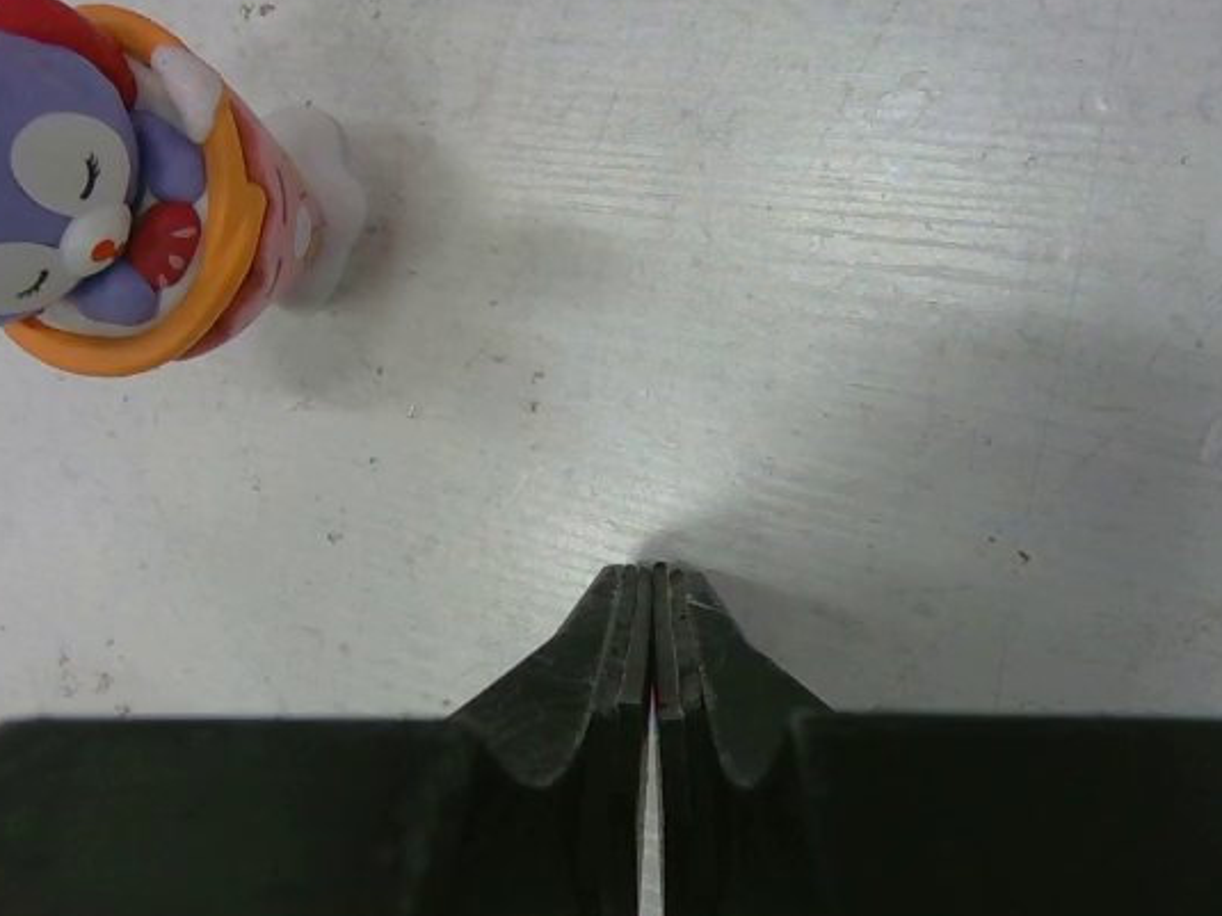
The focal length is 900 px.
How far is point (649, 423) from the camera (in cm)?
15.1
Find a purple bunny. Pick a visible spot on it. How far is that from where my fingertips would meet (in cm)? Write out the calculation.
Where the fingertips would meet: pixel (640, 549), depth ≈ 14.9 cm
Purple bunny: pixel (46, 170), depth ≈ 10.4 cm
Forward = object depth - fingertip depth = 10.4 - 14.9 = -4.5 cm
Right of the fingertips ≈ -6.8 cm
Down from the fingertips ≈ -5.0 cm
Total distance = √(forward² + right² + down²) = √((-4.5)² + (-6.8)² + (-5.0)²) = 9.6 cm
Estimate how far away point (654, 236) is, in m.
0.148
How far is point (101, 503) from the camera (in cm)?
19.1
